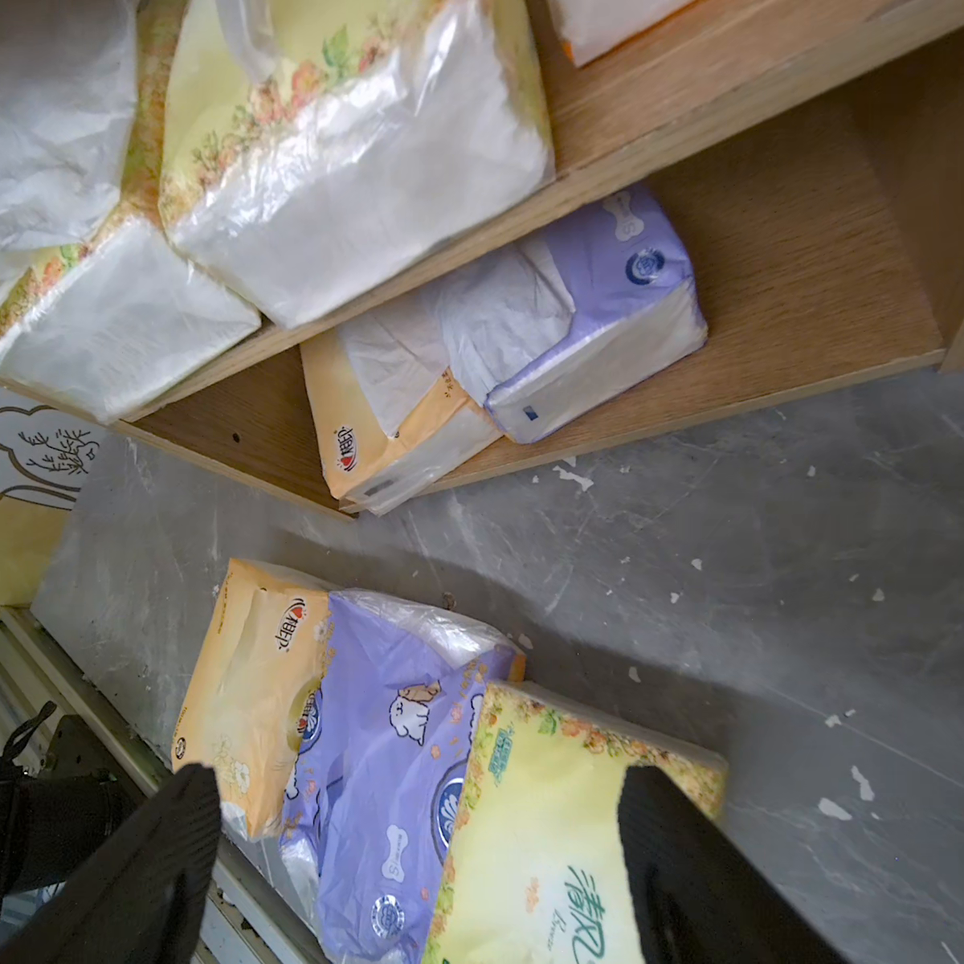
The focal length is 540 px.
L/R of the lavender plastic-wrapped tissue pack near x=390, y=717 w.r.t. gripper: Left
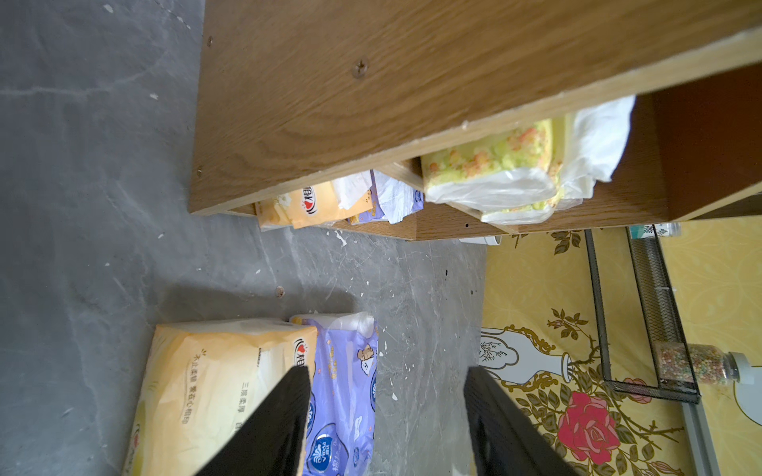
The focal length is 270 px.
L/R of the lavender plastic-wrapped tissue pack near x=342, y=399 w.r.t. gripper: Left
